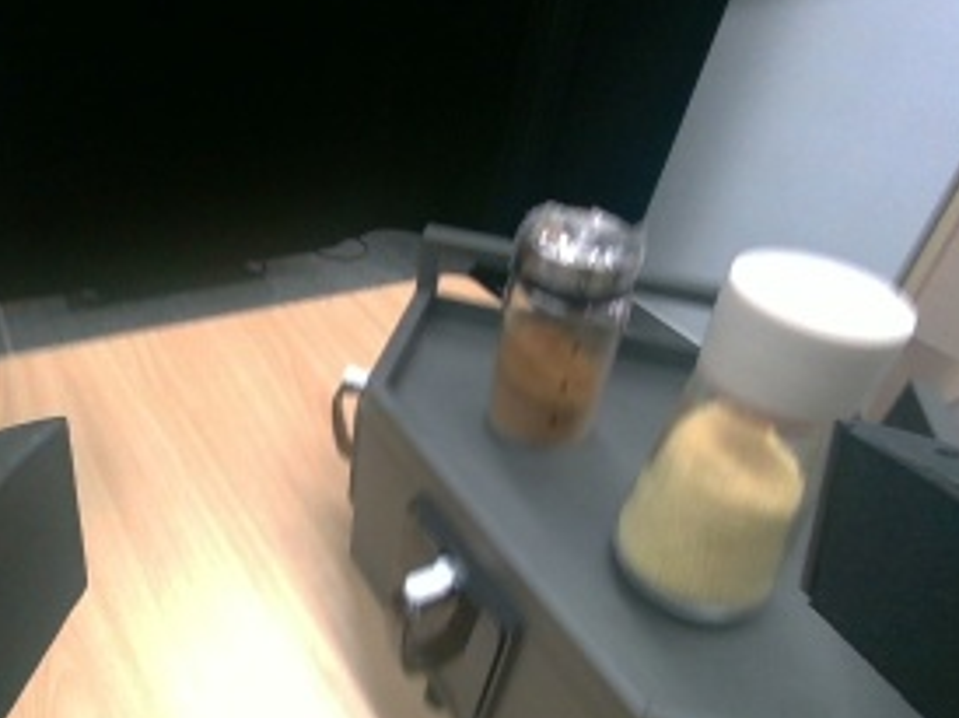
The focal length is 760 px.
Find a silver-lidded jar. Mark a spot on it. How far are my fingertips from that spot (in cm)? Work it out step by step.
Where the fingertips would meet: at (433, 437), depth ≈ 11.2 cm
Silver-lidded jar: at (558, 320), depth ≈ 40.9 cm
Forward = object depth - fingertip depth = 40.9 - 11.2 = 29.7 cm
Right of the fingertips ≈ 9.1 cm
Down from the fingertips ≈ -4.5 cm
Distance = sqrt(forward^2 + right^2 + down^2) = sqrt(29.7^2 + 9.1^2 + (-4.5)^2) = 31.4 cm
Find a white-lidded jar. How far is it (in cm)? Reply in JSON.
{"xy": [754, 439], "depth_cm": 31.7}
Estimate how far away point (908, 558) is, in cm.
8.0
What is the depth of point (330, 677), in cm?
43.6
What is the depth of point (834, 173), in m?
1.70
